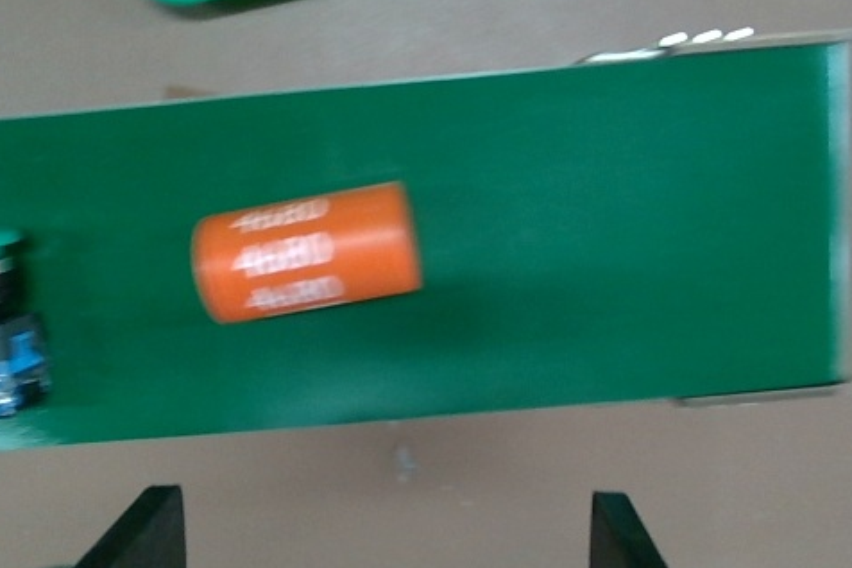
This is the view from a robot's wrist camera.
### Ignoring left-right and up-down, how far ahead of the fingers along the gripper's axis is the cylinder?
Close to 0.093 meters.

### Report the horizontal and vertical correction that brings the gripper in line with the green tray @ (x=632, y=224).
Just 0.096 meters to the right and 0.057 meters up.

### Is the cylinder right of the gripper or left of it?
Left.

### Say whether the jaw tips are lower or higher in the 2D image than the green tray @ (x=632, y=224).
In the 2D image, the jaw tips appear lower than the green tray @ (x=632, y=224).

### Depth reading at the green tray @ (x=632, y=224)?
Its depth is about 0.301 meters.

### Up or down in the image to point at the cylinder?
The answer is up.

